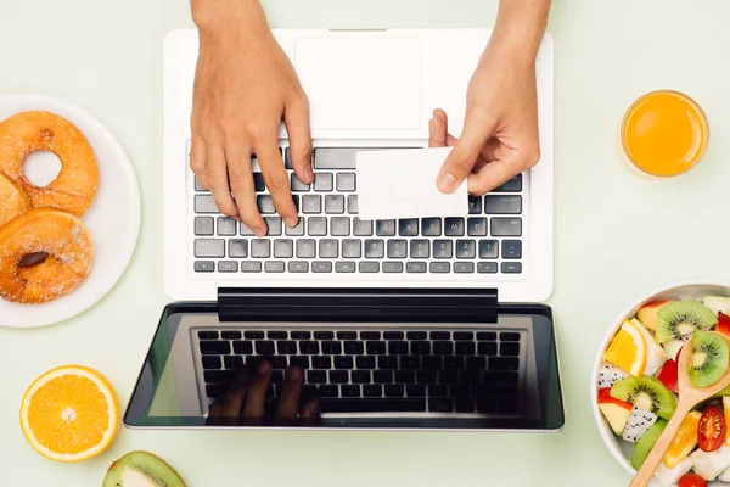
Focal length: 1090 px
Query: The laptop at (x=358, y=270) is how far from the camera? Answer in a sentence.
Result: Its depth is about 89.8 centimetres.
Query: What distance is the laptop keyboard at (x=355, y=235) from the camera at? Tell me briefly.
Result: Somewhere near 89.6 centimetres.
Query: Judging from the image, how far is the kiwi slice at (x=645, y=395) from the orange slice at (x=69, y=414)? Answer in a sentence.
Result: My estimate is 47.1 centimetres.
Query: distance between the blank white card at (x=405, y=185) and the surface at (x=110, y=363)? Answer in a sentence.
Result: I get 29.9 centimetres.
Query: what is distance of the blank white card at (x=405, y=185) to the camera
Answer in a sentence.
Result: I'd estimate 86.7 centimetres.
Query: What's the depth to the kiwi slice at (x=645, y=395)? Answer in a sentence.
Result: Its depth is about 86.0 centimetres.
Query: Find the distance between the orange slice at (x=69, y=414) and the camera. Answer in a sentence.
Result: Its depth is about 90.7 centimetres.
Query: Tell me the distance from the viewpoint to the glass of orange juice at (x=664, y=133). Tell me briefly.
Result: About 90.6 centimetres.
